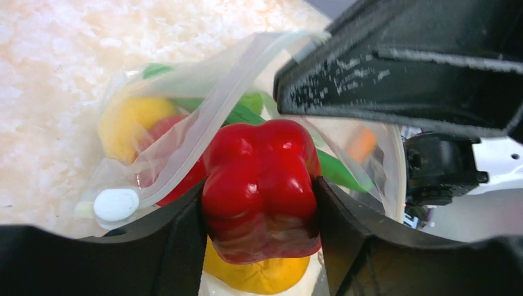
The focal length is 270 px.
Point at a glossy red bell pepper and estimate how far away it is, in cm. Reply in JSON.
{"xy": [260, 157], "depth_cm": 11.2}
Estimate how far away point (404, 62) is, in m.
0.09
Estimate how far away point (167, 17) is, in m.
0.40
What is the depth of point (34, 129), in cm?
30.5
